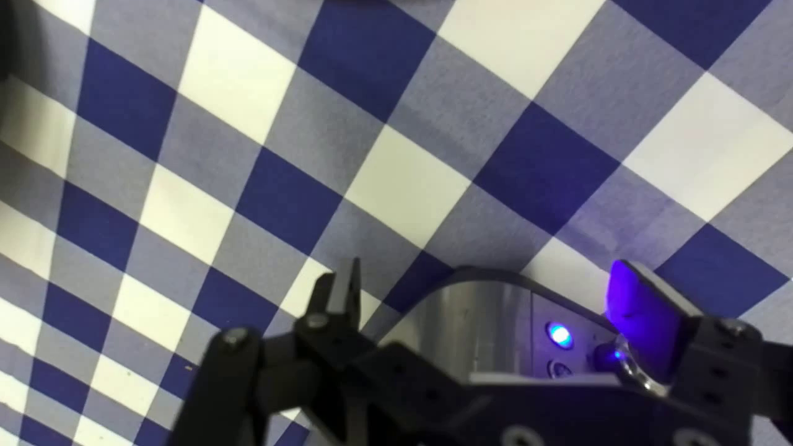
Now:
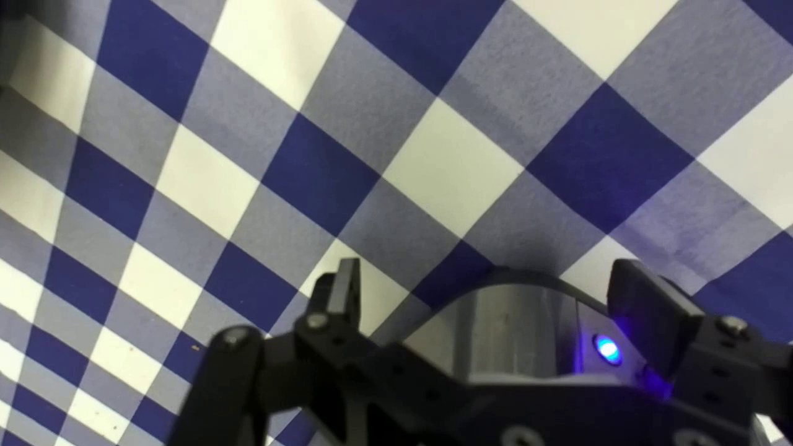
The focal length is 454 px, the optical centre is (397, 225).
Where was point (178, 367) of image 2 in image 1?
[173, 387]
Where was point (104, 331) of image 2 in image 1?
[102, 358]
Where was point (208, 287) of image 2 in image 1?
[196, 310]
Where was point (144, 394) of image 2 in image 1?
[144, 416]
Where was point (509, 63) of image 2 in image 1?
[446, 90]
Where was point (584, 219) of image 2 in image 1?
[531, 223]
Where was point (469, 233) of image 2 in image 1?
[429, 243]
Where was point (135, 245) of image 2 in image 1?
[125, 276]
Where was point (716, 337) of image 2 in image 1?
on the gripper
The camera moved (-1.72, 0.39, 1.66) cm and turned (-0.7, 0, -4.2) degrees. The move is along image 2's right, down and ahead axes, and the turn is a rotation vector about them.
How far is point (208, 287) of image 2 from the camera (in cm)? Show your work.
Match in image 1: (196, 310)
Lens distortion: small
Without the rotation = (196, 310) rotated by (0.7, 0, 4.2) degrees = (191, 289)
Shift in x = 191 - 208 = -17 px
Pixels from centre = 191 - 397 = -206 px
Depth = (focal length * move right - pixels from centre * move ahead) / shift = (454 * (-1.72) - (-206) * 1.66) / (-17) = (-780.88 - (-341.96)) / (-17) = -438.92 / (-17) = 25.8 cm
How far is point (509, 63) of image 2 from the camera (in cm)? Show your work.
Match in image 1: (446, 90)
Lens distortion: small
Without the rotation = (446, 90) rotated by (0.7, 0, 4.2) degrees = (456, 88)
Shift in x = 456 - 509 = -53 px
Pixels from centre = 456 - 397 = 59 px
Depth = (focal length * move right - pixels from centre * move ahead) / shift = (454 * (-1.72) - 59 * 1.66) / (-53) = (-780.88 - 97.94) / (-53) = -878.82 / (-53) = 16.6 cm
